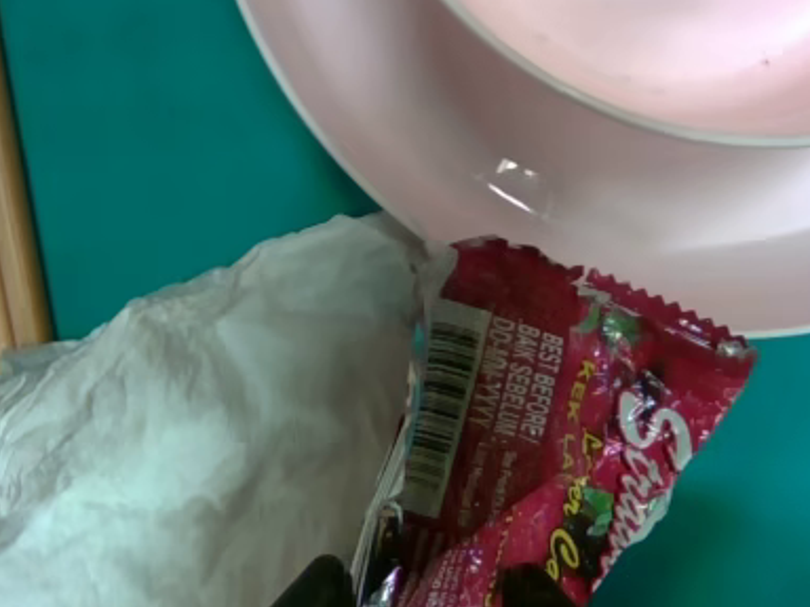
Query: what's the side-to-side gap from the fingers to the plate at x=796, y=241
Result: Maybe 7.0 centimetres to the right.
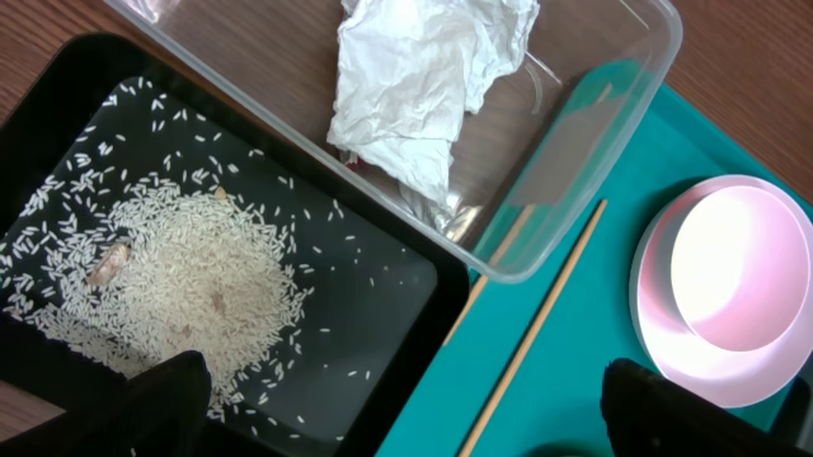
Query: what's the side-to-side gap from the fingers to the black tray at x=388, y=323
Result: Maybe 1.5 centimetres to the left.
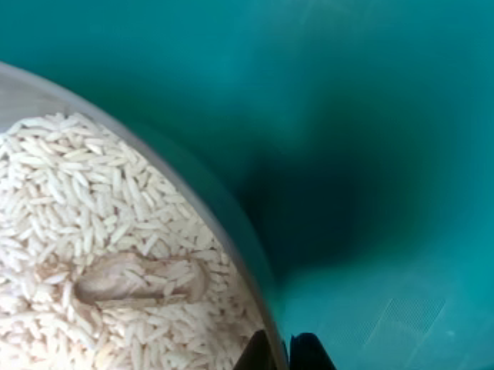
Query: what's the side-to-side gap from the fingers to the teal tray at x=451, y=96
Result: Maybe 4.0 centimetres to the right.
